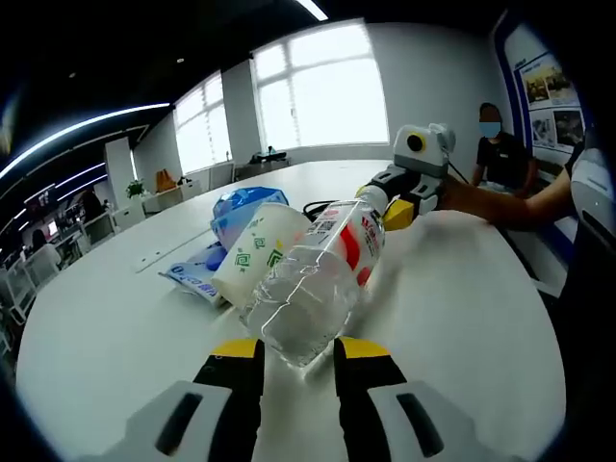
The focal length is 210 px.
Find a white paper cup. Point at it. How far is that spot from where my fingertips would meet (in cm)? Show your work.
Where the fingertips would meet: pixel (299, 324), depth ≈ 12.4 cm
White paper cup: pixel (276, 226), depth ≈ 16.8 cm
Ahead = object depth - fingertip depth = 16.8 - 12.4 = 4.4 cm
Right of the fingertips ≈ -2.0 cm
Down from the fingertips ≈ -6.6 cm
Straight-line distance = √(ahead² + right² + down²) = √(4.4² + (-2.0)² + (-6.6)²) = 8.2 cm
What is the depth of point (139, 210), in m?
2.390
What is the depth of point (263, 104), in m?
2.415
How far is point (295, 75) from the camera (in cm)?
199.5
